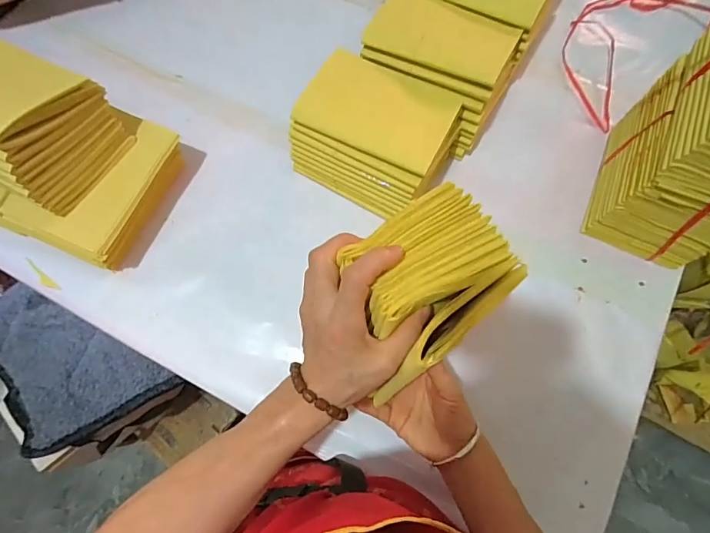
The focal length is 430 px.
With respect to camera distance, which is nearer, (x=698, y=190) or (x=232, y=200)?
(x=698, y=190)

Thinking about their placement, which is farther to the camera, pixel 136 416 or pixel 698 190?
pixel 136 416

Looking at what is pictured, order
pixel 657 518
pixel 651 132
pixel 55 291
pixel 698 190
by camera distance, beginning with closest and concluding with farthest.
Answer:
pixel 698 190 → pixel 651 132 → pixel 55 291 → pixel 657 518

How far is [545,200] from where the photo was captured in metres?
0.56

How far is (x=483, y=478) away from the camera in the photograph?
1.207 feet

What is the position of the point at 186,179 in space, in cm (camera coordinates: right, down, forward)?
(-22.0, -11.3, 56.7)

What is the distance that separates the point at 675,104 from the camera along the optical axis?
0.43m

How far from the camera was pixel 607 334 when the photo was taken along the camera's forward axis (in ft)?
1.62

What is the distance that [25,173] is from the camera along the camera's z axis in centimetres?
40.0

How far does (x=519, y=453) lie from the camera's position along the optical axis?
1.510 feet

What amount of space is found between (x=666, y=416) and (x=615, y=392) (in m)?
0.99

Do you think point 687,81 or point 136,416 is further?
point 136,416

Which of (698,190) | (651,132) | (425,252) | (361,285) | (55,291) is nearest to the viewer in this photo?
(361,285)

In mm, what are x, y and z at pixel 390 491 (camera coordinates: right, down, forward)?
(33, 209, 402)

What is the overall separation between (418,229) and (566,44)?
1.698 ft

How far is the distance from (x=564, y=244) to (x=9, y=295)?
81.0 centimetres

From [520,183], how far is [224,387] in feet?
1.53

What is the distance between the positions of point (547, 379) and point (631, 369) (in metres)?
0.09

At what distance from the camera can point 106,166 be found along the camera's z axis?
1.556 ft

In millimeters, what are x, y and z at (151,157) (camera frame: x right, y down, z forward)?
(-232, -124, 495)

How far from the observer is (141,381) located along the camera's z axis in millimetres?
649

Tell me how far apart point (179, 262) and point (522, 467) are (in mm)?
461

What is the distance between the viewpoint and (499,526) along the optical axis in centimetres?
34.8
